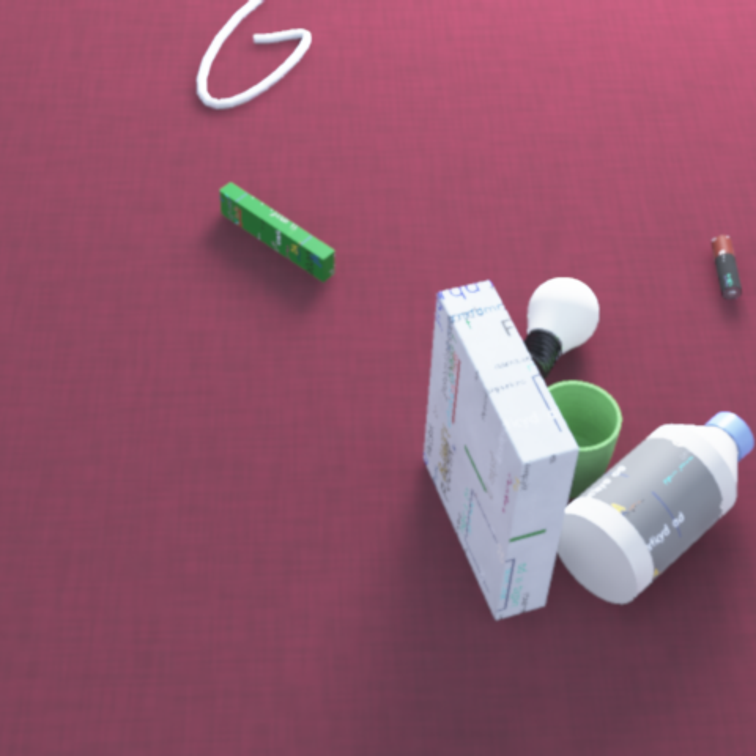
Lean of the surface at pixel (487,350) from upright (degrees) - 90 degrees
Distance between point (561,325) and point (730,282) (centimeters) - 14 cm
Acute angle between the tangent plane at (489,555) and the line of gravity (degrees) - 0 degrees
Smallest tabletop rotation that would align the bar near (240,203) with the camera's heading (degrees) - 51 degrees
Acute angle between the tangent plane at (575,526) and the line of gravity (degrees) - 0 degrees
